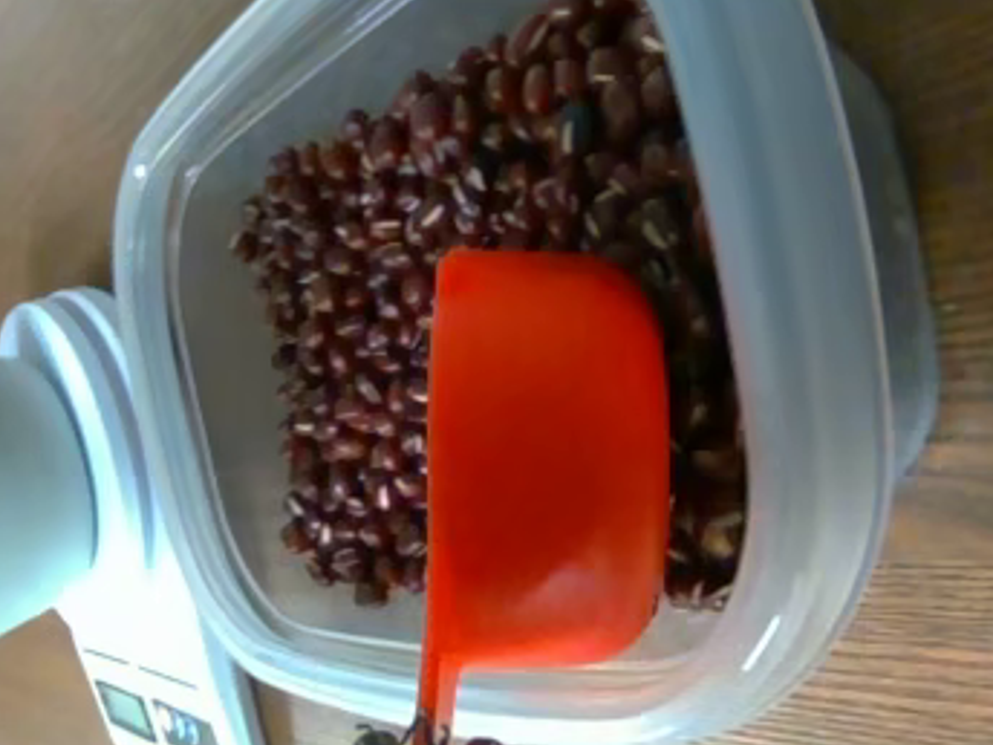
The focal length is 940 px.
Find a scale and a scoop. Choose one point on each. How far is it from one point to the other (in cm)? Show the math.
Scale: pixel (171, 688), depth ~ 38.2 cm
Scoop: pixel (549, 373), depth ~ 10.7 cm
Gap in the image plane ~ 16.6 cm
Depth gap = 38.2 - 10.7 = 27.5 cm
Total distance = sqrt(gap in the image plane**2 + depth gap**2) = sqrt(16.6**2 + 27.5**2) = 32.1 cm
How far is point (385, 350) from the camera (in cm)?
17.8
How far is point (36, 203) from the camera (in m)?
0.462
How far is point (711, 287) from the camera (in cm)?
12.4
